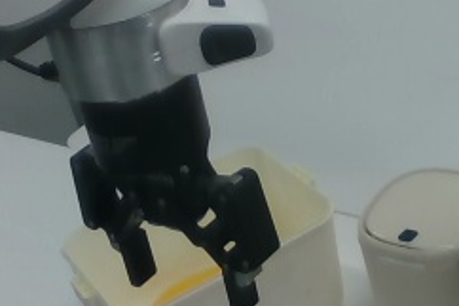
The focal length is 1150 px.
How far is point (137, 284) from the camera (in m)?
0.797
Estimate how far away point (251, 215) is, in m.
0.696
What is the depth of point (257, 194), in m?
0.699
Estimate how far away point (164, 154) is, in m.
0.684
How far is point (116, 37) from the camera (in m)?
0.637
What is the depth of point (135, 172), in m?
0.688
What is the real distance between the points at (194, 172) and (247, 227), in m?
0.047
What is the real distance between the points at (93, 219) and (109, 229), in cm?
1.3
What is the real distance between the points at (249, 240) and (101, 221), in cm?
13.5
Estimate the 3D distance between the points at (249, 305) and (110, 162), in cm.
13.0
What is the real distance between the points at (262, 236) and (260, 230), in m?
0.004
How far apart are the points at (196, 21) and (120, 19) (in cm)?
4.4
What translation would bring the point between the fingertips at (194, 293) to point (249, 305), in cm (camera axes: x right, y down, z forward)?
3.8, 0.3, -4.3
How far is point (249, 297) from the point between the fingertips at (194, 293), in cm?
5.9
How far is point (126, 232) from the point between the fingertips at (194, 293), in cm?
6.2
